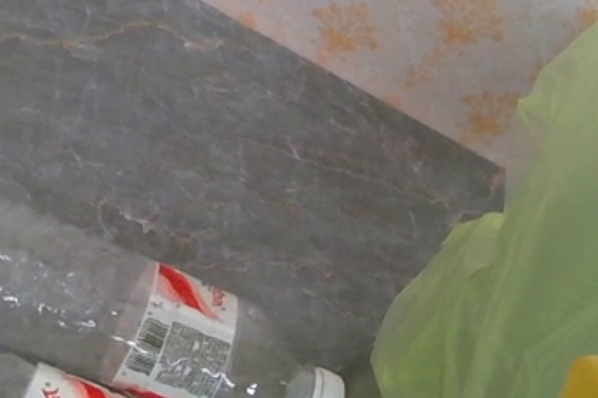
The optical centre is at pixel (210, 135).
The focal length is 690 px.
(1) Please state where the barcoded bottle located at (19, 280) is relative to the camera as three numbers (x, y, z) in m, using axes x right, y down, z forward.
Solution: (-0.088, 0.067, 0.314)
